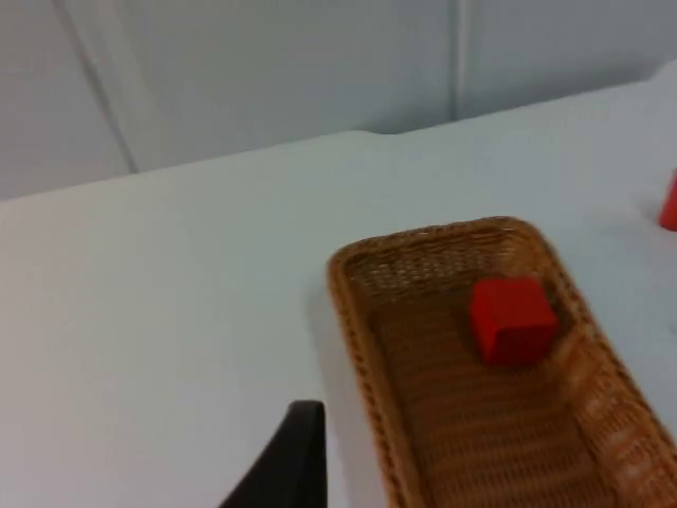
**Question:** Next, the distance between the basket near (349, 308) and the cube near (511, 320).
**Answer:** 4.9 inches

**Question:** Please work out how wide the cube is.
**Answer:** 2.7 inches

